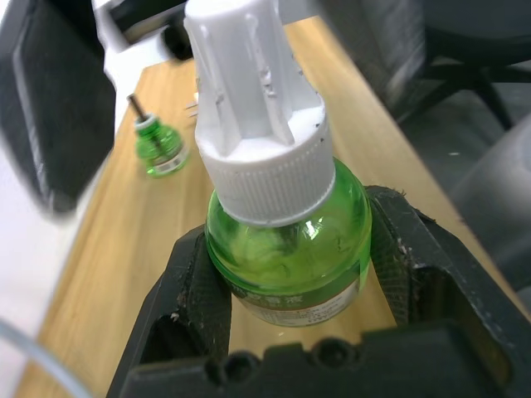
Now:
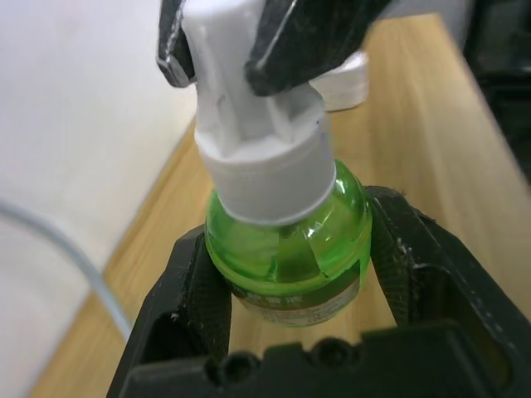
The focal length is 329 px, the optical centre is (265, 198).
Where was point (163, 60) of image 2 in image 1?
moved
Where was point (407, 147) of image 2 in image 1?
hidden
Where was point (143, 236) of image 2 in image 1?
[75, 287]
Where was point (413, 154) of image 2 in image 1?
hidden
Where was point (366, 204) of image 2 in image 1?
on the gripper
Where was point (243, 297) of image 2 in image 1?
on the gripper
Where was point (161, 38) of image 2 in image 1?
moved
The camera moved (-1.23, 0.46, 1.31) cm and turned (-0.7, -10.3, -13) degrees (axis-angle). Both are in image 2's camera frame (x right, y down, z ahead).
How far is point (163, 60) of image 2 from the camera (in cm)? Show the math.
Same point in image 1: it moved, so can't triangulate
Depth by eye: about 5.9 cm
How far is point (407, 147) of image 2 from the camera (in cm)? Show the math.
Same point in image 1: hidden, so can't triangulate
Depth by eye: about 28.8 cm
